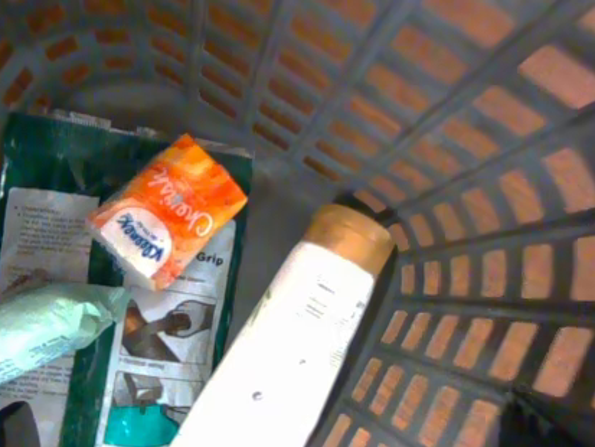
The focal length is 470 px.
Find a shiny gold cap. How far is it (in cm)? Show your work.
Position in the image: (343, 231)
Edges: (314, 216), (387, 256)
Span in the image = sqrt((387 - 314)**2 + (256 - 216)**2) = 83 px
True span ~ 4.7 cm
Depth = focal length * true span / span in the image = 470 * 4.7 / 83 = 26.6 cm
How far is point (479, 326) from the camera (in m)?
0.19
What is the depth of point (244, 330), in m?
0.26
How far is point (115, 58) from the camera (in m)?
0.26
